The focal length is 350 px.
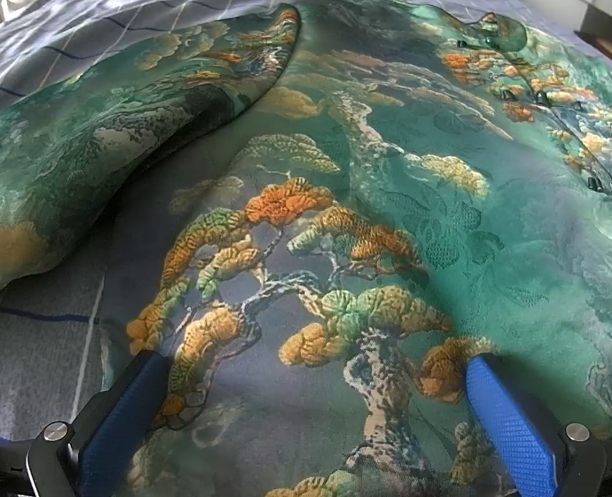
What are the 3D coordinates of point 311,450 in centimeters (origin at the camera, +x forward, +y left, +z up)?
(6.8, -0.1, -4.3)

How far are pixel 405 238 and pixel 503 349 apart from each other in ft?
0.149

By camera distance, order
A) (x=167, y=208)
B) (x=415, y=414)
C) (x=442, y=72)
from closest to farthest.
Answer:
(x=415, y=414)
(x=167, y=208)
(x=442, y=72)

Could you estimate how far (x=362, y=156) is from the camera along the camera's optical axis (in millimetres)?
131

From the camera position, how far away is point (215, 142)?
0.131m

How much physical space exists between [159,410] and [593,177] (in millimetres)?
220

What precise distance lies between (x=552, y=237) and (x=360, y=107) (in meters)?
0.100

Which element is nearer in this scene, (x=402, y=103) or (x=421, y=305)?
(x=421, y=305)

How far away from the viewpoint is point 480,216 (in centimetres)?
11.5

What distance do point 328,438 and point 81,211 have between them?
4.06 inches

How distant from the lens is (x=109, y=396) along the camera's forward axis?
69 mm

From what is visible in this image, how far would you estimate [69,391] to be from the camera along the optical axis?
8.5 cm

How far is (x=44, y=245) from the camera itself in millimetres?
94

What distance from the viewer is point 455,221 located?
0.369 feet

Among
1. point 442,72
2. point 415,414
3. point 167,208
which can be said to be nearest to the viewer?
point 415,414

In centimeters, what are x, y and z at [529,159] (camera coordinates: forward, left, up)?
(14.1, -10.6, 4.3)

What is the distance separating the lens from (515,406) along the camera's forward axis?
6.5cm

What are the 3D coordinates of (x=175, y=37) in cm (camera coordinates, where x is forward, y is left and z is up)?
(20.2, 9.1, 14.6)

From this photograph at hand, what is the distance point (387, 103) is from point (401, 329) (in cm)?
11.6

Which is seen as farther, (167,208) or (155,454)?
(167,208)

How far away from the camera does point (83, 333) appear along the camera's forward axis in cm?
9.6

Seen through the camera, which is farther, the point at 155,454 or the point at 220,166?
the point at 220,166

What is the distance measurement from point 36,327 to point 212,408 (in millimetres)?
77
